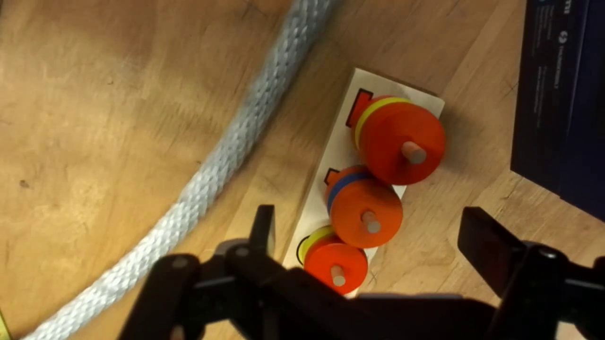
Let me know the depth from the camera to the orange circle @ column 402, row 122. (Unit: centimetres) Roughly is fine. The orange circle @ column 402, row 122 sits about 15 centimetres away.
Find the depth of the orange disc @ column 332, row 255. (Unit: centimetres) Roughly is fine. 20 centimetres or so.
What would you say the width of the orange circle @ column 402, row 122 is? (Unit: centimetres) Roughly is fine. My estimate is 4 centimetres.
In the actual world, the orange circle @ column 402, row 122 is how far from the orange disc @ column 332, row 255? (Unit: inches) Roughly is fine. roughly 3 inches
